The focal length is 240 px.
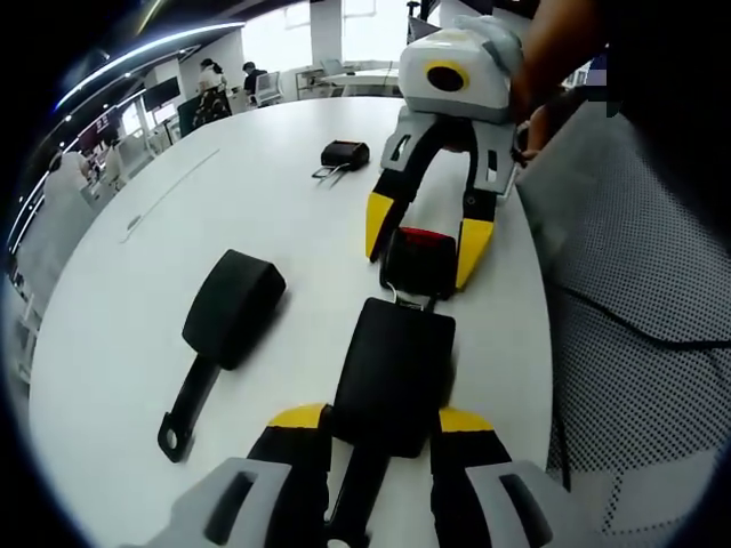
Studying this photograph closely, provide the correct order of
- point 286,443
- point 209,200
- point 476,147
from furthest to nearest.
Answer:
1. point 209,200
2. point 476,147
3. point 286,443

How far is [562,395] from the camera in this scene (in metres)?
0.120

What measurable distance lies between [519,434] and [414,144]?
0.215 m

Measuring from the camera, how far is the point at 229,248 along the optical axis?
193mm

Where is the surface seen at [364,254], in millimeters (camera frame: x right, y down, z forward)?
(-8, -28, 187)

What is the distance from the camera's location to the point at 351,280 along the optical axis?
17.3 cm

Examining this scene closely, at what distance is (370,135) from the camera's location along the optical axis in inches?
13.23

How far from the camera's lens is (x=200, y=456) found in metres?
0.097

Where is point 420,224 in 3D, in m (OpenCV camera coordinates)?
(0.040, -0.059, 0.207)

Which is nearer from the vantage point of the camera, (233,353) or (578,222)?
(233,353)

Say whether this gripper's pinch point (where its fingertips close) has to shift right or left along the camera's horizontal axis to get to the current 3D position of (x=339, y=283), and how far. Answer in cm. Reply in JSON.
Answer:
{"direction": "left", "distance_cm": 2.9}

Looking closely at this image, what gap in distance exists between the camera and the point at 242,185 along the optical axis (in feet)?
0.840

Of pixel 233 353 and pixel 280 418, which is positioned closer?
pixel 280 418

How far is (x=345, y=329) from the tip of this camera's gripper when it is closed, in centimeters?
5.5

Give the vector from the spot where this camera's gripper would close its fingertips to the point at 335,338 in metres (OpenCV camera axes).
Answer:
(-0.029, -0.028, 0.033)

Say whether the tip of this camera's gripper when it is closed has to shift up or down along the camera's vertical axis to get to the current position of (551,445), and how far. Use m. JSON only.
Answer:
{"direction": "down", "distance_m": 0.046}

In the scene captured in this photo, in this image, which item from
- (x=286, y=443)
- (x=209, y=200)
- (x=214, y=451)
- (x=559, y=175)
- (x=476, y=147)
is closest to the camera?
(x=286, y=443)

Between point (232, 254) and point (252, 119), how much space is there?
2.068 ft

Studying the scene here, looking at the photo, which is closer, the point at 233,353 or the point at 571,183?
the point at 233,353

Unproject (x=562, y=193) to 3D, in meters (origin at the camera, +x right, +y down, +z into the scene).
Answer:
(0.197, -0.102, 0.184)

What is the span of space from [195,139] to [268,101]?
121.72 inches

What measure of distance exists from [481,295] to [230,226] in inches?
9.50

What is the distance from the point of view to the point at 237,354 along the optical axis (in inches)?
5.14

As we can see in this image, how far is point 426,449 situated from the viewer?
0.363ft

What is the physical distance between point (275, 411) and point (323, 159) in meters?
0.269

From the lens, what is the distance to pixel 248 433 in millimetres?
112

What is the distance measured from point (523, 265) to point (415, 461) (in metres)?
0.176
